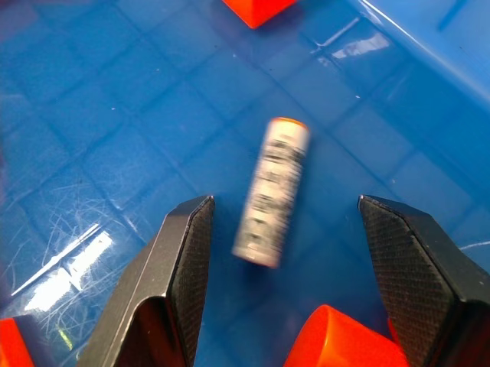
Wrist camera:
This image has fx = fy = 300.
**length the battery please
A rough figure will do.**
5 centimetres

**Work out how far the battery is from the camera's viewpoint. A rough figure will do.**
10 centimetres

